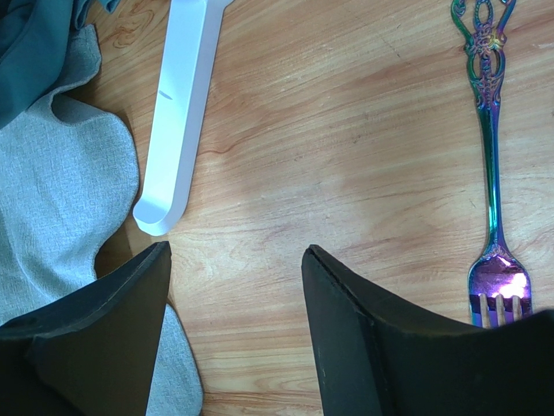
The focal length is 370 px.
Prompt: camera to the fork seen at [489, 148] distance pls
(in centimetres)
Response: 19.6 cm.

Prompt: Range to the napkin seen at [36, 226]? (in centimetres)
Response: 36.0 cm.

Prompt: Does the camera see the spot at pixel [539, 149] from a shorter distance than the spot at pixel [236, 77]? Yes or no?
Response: Yes.

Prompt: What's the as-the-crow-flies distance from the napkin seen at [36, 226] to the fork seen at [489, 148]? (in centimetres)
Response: 39.4 cm.

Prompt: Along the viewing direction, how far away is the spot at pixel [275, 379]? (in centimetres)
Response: 27.1 cm.

